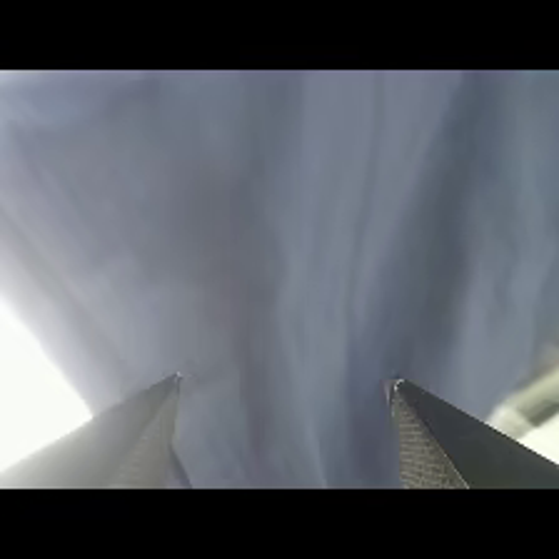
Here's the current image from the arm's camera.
From the lens, the point at (x=31, y=313) is about 21.2 cm away.
Relative to the camera, the point at (x=51, y=350) sits at a depth of 21.6 cm.
The camera is separated from the point at (x=16, y=265) by 20.8 cm.
